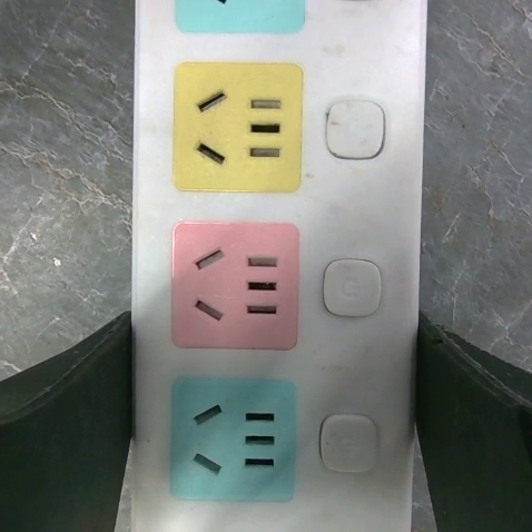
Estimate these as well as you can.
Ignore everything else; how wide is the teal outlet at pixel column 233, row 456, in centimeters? 3.3 cm
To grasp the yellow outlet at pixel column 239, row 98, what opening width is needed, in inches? 1.3 in
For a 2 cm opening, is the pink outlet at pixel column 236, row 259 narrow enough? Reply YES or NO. NO
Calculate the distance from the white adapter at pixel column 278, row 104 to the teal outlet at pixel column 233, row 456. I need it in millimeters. 95 mm
